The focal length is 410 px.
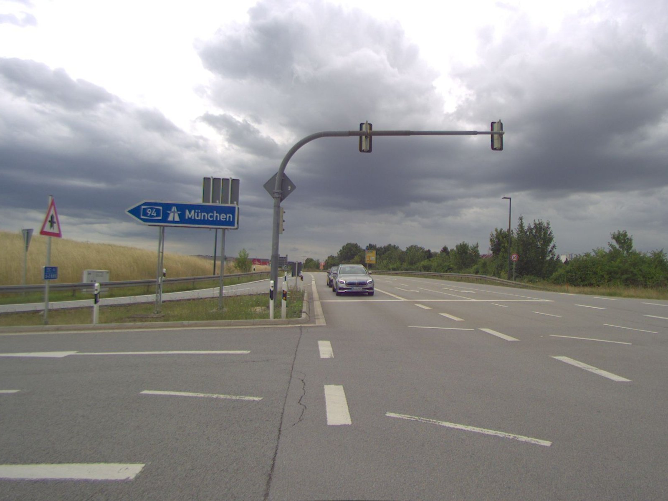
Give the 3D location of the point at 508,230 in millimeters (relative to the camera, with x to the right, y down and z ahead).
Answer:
(17702, -1909, 40782)

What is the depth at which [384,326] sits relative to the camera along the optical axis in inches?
367

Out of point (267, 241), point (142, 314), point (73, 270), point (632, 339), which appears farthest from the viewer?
point (73, 270)

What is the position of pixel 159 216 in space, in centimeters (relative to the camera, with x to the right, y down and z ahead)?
(-559, -106, 1351)

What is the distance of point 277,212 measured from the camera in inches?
559

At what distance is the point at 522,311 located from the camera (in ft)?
39.6

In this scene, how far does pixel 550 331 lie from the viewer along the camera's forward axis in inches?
340

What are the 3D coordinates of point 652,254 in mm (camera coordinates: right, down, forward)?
(23494, 237, 29176)

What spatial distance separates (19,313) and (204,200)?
6.22 meters

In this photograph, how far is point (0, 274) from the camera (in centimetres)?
2232

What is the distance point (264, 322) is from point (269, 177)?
577cm

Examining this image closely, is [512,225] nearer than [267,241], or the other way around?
[267,241]

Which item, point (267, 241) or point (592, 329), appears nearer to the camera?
point (592, 329)

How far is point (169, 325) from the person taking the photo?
978 centimetres

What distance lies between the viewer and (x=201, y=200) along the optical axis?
44.7ft

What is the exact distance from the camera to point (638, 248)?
30562 millimetres

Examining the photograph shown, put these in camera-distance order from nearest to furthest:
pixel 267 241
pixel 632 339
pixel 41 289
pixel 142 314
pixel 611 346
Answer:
pixel 611 346 → pixel 632 339 → pixel 142 314 → pixel 267 241 → pixel 41 289

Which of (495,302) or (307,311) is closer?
(307,311)

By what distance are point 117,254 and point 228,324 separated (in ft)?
84.7

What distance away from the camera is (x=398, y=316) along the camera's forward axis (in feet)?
35.9

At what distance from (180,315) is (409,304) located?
728cm

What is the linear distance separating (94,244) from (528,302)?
116 feet

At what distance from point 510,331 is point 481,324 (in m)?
1.02
